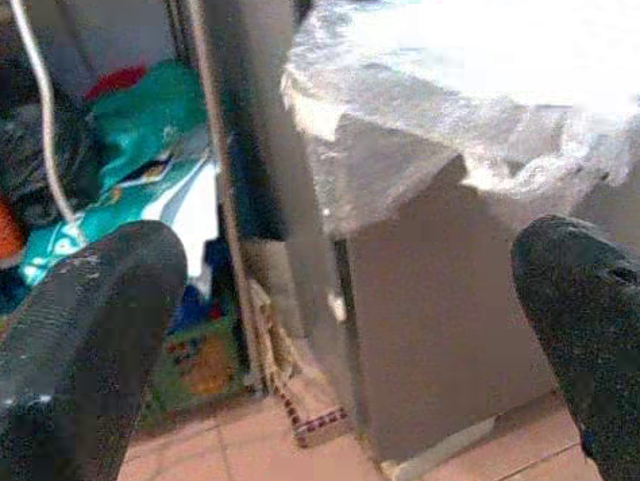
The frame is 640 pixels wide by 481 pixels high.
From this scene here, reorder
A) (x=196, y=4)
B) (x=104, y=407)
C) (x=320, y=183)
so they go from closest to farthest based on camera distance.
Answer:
(x=104, y=407) < (x=320, y=183) < (x=196, y=4)

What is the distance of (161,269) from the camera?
0.294 ft

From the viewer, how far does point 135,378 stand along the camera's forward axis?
0.255ft

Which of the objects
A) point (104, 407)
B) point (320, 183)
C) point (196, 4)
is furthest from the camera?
point (196, 4)

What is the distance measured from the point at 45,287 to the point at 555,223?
3.32 inches

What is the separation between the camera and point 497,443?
89.2 centimetres

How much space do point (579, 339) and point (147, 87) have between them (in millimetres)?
850

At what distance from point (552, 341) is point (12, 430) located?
0.252 feet

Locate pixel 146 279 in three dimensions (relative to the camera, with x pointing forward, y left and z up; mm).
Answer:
(82, 26, -6)

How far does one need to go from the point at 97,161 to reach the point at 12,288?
8.31 inches

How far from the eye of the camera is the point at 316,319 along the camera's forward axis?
0.84 m

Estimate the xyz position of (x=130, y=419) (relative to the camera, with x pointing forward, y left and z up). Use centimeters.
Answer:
(7.7, 2.7, -2.5)

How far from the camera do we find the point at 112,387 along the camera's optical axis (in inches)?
2.74

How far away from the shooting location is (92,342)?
6.4 cm

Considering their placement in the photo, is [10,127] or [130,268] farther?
[10,127]

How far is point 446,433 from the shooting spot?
0.87m

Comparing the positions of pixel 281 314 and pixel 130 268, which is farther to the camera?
pixel 281 314

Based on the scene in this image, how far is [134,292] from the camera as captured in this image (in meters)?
0.08

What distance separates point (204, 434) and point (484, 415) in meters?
0.48

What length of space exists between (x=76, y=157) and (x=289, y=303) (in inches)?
17.51

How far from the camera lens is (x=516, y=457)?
87.3 cm

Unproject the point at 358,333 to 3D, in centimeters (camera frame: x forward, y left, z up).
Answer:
(66.7, -4.6, -11.2)

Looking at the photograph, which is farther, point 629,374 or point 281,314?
point 281,314
